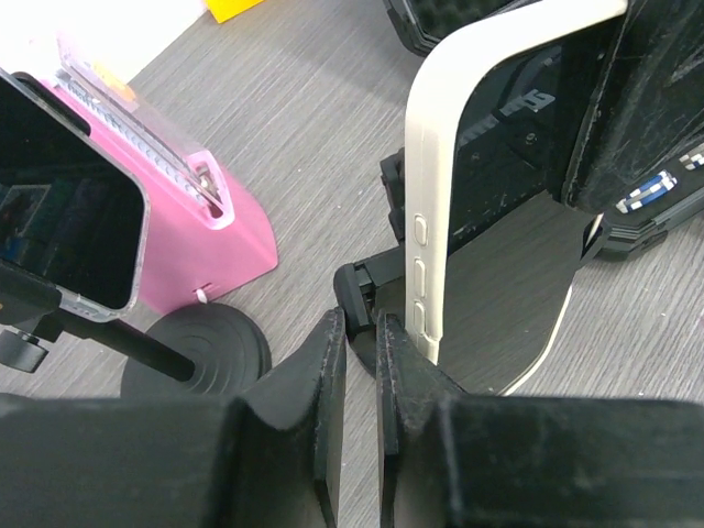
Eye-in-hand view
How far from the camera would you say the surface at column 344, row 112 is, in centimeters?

The surface at column 344, row 112 sits about 44.9 centimeters away.

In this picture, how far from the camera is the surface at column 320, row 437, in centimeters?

Estimated at 7.0 centimeters.

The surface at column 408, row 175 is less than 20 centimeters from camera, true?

yes

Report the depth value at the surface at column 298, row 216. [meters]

Maybe 0.405 meters.

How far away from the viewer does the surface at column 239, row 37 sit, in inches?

Around 21.2 inches.

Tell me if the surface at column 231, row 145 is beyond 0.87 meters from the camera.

no

